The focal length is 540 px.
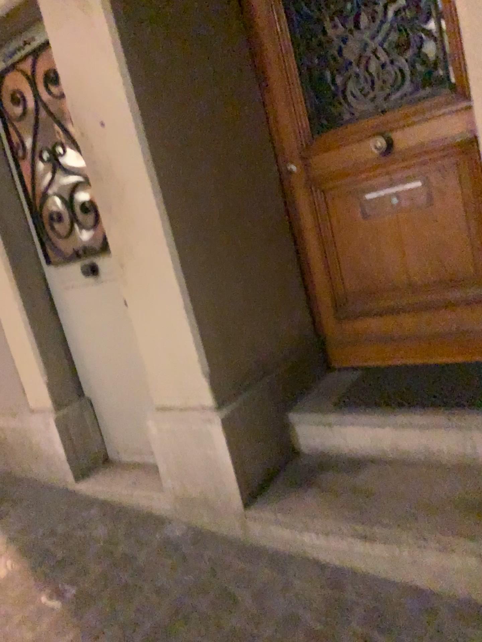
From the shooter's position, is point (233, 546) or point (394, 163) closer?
point (233, 546)

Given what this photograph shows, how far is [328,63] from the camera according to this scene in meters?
2.08

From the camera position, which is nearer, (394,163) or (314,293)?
(394,163)

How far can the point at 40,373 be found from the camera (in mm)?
2324

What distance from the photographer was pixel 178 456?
1.93 meters

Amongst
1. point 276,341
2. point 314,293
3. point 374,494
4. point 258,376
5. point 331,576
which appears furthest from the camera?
point 314,293

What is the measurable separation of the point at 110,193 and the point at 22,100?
699mm

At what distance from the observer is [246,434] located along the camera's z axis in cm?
187

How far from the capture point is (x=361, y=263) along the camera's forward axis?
2.23 metres

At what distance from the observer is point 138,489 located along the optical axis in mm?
2240

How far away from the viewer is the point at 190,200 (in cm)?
180

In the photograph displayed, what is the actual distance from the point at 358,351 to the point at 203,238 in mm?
918

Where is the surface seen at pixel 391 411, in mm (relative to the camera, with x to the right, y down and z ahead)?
(538, 345, 1907)

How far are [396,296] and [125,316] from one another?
1088 millimetres

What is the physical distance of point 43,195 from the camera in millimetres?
2205

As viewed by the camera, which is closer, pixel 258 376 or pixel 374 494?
pixel 374 494

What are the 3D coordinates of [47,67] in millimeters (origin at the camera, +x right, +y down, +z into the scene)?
(-713, -915, 1997)

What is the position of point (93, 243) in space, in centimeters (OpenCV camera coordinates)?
(-57, -28, 210)

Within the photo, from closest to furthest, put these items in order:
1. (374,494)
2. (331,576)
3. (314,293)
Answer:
1. (331,576)
2. (374,494)
3. (314,293)

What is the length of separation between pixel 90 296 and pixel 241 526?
1.09 meters

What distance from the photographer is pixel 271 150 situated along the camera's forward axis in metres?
2.27

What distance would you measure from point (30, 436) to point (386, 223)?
1.84 m

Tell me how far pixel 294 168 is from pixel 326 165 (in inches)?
5.6
